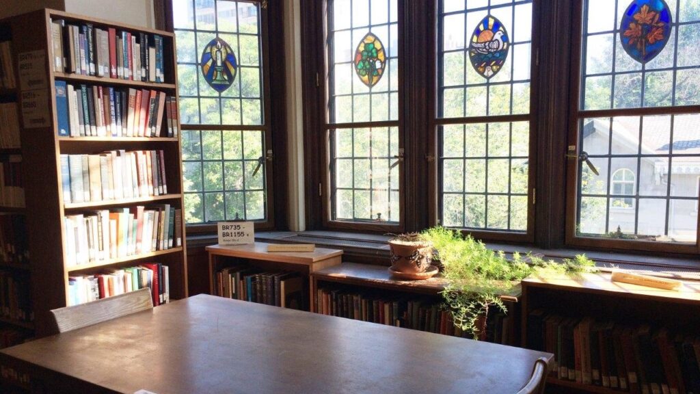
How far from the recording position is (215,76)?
13.0 feet

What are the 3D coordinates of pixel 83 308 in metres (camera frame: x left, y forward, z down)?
(1.09, 2.16, 0.46)

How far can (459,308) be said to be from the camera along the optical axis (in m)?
2.76

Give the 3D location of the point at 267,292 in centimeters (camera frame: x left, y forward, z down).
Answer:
(55, 354, 64)

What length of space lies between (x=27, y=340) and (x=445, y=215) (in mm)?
2787

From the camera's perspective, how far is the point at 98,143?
133 inches

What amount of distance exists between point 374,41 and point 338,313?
1.94m

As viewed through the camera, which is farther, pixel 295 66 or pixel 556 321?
pixel 295 66

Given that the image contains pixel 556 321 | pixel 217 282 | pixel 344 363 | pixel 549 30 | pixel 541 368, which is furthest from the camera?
pixel 217 282

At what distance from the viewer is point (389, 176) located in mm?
3803

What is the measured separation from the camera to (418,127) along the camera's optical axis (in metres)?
3.64

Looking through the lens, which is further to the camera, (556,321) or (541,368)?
(556,321)

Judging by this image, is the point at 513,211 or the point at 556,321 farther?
the point at 513,211

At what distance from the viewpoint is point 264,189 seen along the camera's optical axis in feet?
13.8

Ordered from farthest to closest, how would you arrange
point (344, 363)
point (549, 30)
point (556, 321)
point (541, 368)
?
point (549, 30), point (556, 321), point (344, 363), point (541, 368)

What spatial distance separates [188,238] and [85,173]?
1.05 meters

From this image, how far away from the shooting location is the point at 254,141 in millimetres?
4148

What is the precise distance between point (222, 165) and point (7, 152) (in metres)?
1.38

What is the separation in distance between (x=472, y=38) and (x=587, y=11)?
2.28 ft

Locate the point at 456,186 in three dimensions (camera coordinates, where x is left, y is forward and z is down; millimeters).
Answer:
(-722, 3557, -71)

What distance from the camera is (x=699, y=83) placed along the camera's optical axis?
2771 millimetres

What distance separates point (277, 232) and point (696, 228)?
278cm

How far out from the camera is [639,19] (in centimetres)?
289
